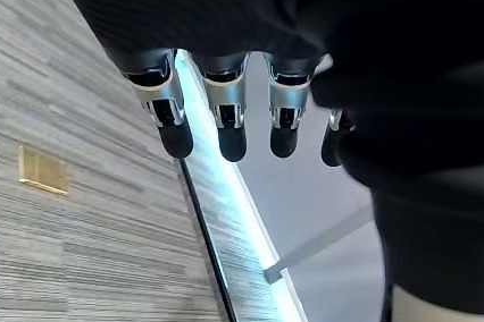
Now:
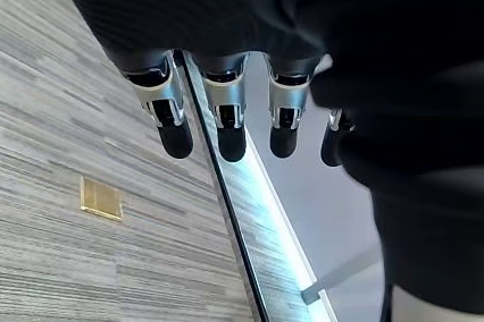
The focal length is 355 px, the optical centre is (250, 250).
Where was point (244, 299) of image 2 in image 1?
[205, 279]
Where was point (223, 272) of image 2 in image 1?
[183, 252]
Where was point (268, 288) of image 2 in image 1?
[230, 267]
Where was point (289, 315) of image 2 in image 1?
[251, 294]
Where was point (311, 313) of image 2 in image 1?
[274, 292]
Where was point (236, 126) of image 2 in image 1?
on the gripper
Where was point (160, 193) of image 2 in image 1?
[113, 167]
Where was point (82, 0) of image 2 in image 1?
on the gripper
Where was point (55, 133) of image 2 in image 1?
out of view
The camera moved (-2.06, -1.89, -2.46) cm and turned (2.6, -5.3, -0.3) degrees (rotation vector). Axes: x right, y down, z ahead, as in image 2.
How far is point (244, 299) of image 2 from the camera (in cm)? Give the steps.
Match in image 1: (205, 279)
Lens distortion: small
Corrected for the turn = (205, 279) rotated by (-2.6, 5.3, 0.3) degrees = (238, 295)
Disparity in x = 238 - 244 = -6 px, too small to triangulate
Depth ≈ 117.6 cm
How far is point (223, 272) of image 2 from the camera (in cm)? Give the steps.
Match in image 1: (183, 252)
Lens distortion: small
Corrected for the turn = (183, 252) rotated by (-2.6, 5.3, 0.3) degrees = (216, 268)
Disparity in x = 216 - 223 = -7 px, too small to triangulate
Depth ≈ 116.4 cm
